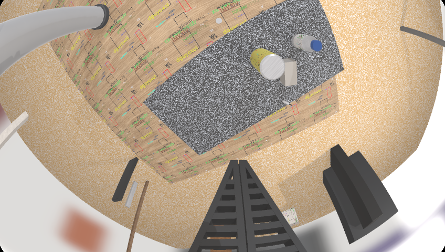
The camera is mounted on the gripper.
Nearer to camera: the bottle at (306, 42), or the plug at (286, 102)?
Answer:
the bottle
what is the distance from camera to the block at (289, 73) minus the distance to the can at (268, 63)
Answer:
Roughly 8.5 centimetres.
Find the depth of the spot at (264, 147).
Answer:
Roughly 65.4 centimetres from the viewpoint.
Estimate depth: the coin at (218, 20).
Answer:
I'd estimate 37.6 centimetres.
